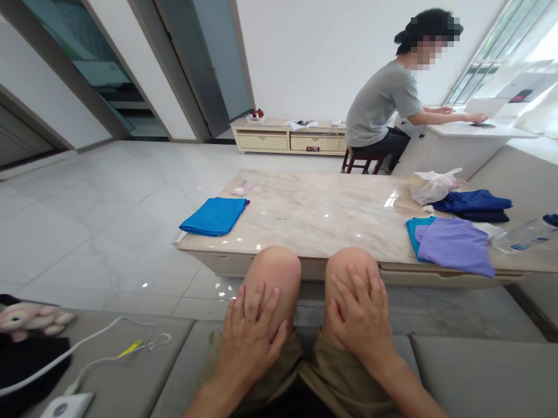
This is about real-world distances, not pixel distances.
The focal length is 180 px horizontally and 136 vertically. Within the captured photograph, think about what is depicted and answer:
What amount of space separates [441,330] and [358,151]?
1.423 m

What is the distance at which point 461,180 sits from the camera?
100.7cm

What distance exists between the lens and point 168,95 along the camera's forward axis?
225.0 centimetres

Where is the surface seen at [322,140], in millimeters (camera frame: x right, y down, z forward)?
(498, -1024, 2013)

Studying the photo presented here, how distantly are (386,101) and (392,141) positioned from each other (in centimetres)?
37.0

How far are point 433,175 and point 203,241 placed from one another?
1.011 metres

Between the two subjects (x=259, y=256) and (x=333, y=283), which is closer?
(x=333, y=283)

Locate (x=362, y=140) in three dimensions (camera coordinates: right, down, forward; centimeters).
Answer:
(58.2, -62.6, 119.3)

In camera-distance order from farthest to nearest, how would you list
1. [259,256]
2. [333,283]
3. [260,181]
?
[260,181] > [259,256] > [333,283]

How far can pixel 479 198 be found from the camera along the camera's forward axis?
0.686m

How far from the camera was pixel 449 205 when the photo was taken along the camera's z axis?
703 millimetres

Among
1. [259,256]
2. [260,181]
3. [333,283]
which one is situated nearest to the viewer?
[333,283]

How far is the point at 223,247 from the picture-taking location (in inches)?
26.07

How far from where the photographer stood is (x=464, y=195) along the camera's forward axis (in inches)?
28.15

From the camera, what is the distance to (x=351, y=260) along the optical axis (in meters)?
0.384

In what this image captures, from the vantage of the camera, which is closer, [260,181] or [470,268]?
[470,268]

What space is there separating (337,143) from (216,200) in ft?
5.844

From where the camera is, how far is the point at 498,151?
2.909 ft

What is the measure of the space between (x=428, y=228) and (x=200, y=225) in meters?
0.836

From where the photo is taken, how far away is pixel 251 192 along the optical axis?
0.934 metres

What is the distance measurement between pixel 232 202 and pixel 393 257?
697 millimetres

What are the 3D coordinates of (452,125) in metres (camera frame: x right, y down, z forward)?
(1.019, -0.659, 0.950)
